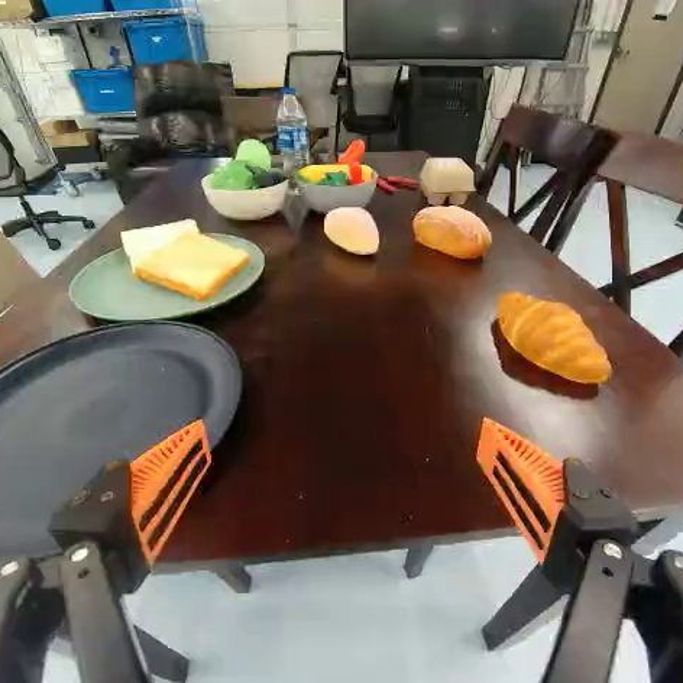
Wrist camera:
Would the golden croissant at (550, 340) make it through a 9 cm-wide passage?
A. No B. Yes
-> B
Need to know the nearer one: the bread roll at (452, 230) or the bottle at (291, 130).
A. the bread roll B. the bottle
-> A
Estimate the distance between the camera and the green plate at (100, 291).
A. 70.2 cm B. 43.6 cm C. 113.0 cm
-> B
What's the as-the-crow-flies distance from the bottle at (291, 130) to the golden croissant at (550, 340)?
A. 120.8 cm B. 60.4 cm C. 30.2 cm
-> B
